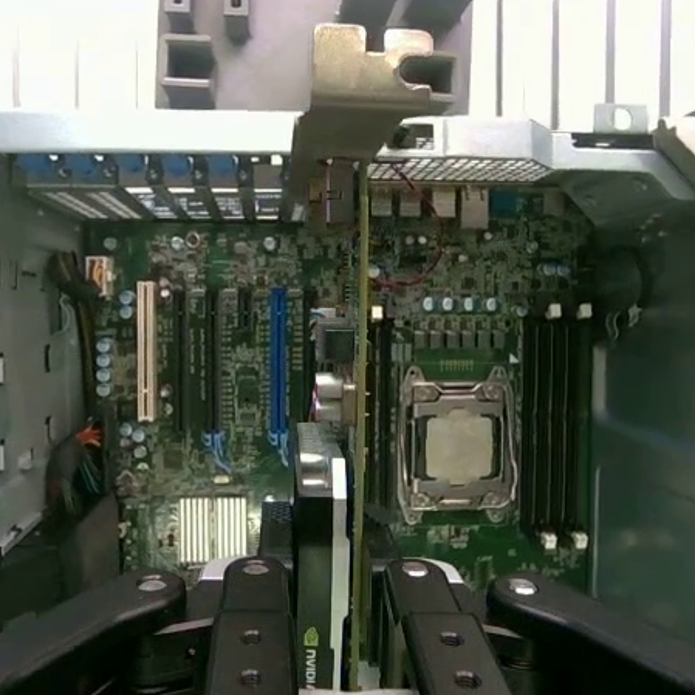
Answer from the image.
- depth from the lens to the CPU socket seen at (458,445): 15.4 inches
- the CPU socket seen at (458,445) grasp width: 3.0 inches
